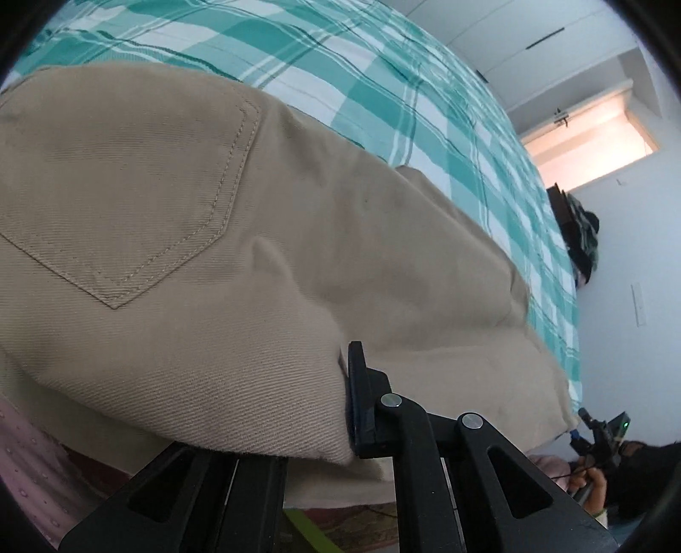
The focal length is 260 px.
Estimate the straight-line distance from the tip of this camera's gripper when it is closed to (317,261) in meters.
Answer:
0.053

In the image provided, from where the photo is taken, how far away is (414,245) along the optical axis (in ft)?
0.602

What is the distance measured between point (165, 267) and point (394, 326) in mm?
140

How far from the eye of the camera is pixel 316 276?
15.0 centimetres

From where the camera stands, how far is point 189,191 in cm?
11.1

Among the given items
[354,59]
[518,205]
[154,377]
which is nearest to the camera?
[154,377]

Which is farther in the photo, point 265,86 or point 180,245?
point 265,86

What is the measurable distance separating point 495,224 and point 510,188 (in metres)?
0.235

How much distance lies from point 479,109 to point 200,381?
943 mm

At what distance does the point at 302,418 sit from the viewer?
2.91 inches

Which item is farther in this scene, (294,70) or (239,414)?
(294,70)

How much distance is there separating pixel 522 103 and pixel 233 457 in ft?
9.376

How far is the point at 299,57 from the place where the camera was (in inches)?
9.08

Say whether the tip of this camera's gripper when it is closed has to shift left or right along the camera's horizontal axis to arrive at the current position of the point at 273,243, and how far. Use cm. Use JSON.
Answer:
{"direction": "left", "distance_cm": 3.4}

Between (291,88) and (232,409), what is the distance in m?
0.275

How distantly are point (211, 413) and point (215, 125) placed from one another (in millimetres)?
146

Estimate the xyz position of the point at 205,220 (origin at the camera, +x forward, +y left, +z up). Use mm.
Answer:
(116, 64, 31)

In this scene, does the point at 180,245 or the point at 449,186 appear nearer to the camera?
the point at 180,245

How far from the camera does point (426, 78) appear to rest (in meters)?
0.430

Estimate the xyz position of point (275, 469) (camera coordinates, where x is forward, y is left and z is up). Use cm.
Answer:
(5.6, 1.6, -5.0)

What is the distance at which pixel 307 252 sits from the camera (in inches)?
5.89

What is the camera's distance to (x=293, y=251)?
144 millimetres

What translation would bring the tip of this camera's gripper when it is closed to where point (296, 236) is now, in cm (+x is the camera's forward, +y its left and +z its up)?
(1.7, 2.3, 6.1)

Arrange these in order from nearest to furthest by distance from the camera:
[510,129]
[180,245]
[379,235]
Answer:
[180,245]
[379,235]
[510,129]

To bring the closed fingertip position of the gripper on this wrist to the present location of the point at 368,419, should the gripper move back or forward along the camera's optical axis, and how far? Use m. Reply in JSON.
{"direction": "back", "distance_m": 0.054}

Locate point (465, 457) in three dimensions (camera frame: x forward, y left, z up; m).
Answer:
(0.058, -0.038, -0.051)

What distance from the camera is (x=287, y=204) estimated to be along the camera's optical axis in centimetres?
14.9
